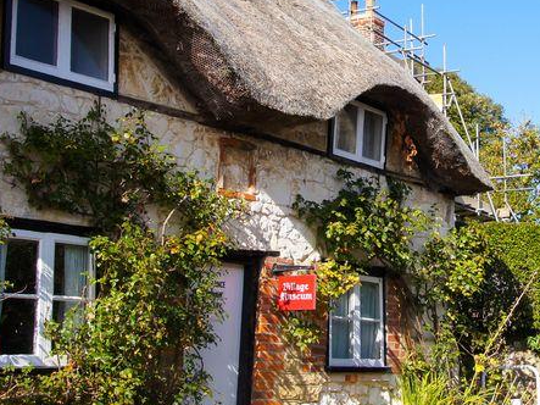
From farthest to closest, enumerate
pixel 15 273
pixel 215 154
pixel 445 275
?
pixel 445 275 > pixel 215 154 > pixel 15 273

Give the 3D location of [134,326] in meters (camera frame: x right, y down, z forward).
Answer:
(-1.18, 1.10, 7.76)

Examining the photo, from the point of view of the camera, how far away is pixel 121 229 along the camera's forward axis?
810 centimetres

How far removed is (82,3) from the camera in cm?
853

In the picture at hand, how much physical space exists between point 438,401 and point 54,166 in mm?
5736

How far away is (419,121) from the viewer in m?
11.9

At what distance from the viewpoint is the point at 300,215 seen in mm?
10311

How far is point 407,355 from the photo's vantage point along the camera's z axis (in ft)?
38.7

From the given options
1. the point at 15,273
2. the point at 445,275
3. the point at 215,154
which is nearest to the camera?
the point at 15,273

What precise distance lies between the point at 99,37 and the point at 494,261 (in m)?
8.20

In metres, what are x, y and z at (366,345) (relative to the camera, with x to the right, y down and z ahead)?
(1.29, 1.93, 11.38)

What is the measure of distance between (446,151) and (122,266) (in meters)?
5.79

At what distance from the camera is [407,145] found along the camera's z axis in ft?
40.7

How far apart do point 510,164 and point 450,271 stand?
2249cm

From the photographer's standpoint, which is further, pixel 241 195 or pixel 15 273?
pixel 241 195

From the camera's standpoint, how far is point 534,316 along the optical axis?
16.4m

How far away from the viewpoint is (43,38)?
824cm

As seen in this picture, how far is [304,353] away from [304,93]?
306 cm

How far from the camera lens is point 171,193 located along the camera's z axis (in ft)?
28.2

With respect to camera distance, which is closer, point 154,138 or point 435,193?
point 154,138

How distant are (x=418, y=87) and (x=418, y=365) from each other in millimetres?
4215

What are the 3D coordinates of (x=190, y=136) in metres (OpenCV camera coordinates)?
(-0.81, -0.69, 9.23)
